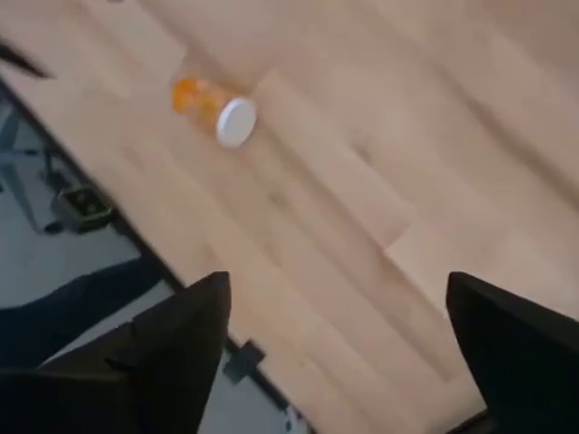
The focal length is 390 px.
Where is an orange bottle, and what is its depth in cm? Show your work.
Pixel: (218, 109)
Endpoints: (173, 94), (253, 130)
Span in pixels = √((253 - 173)² + (130 - 94)²) = 88 px
Real span ≈ 8.0 cm
Distance = focal length × real span / span in pixels = 390 × 8.0 / 88 = 35.5 cm
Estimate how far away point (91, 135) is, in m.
0.453
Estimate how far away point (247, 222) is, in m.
0.399
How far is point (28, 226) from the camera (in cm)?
175.8
